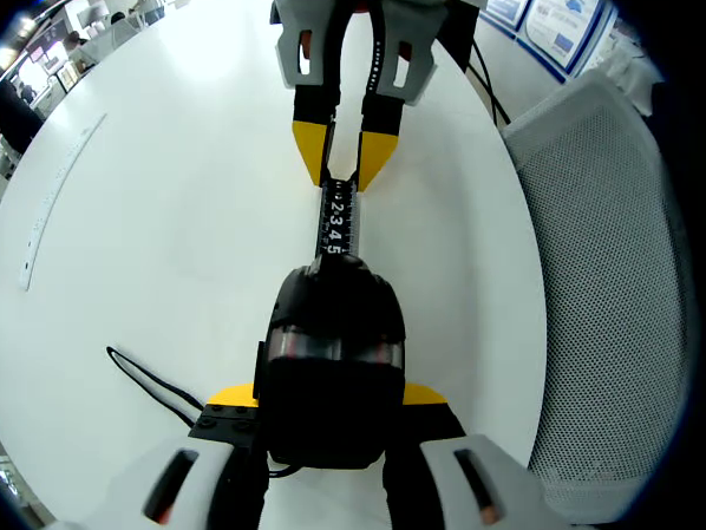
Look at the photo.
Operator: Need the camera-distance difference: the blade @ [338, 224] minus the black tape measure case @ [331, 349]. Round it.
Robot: about 9 centimetres
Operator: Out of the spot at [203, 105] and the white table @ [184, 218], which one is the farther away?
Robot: the spot at [203, 105]
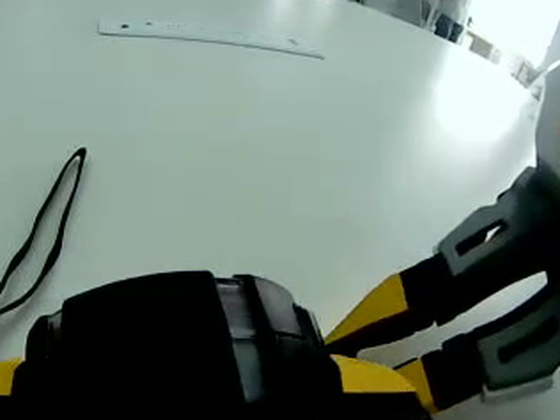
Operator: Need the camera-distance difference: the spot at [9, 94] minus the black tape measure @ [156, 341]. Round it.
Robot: about 15 centimetres
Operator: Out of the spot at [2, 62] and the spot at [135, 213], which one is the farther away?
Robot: the spot at [2, 62]
